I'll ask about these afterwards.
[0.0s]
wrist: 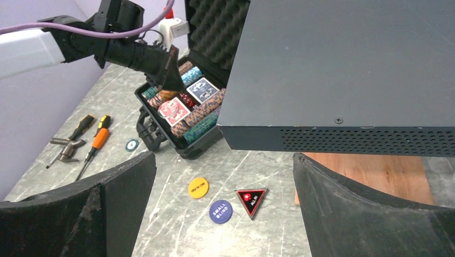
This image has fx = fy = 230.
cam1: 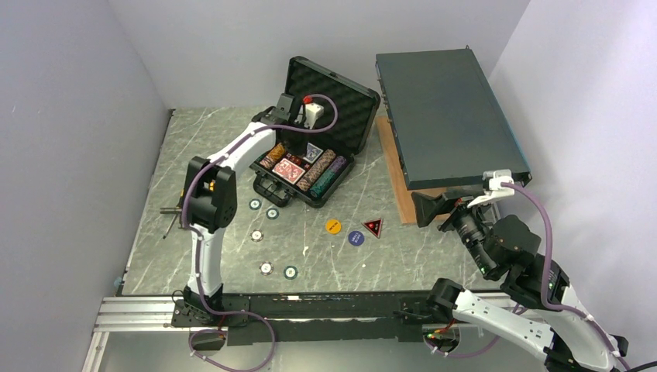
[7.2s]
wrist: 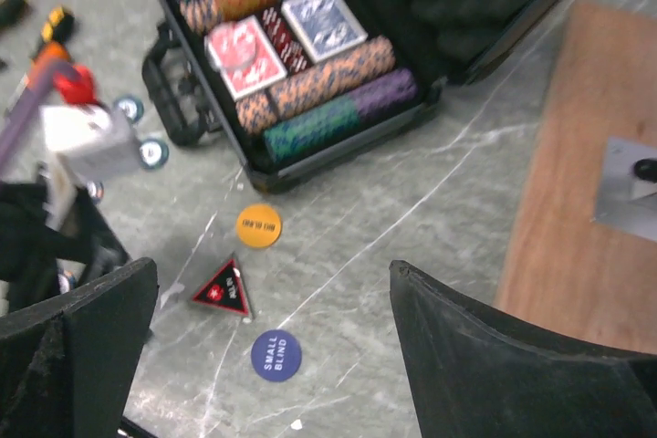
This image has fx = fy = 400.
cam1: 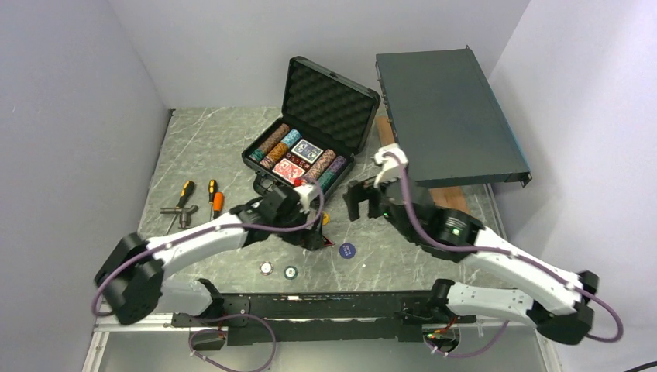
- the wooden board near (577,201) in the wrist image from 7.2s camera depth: 15.6 in
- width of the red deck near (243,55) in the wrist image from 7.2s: 2.7 in
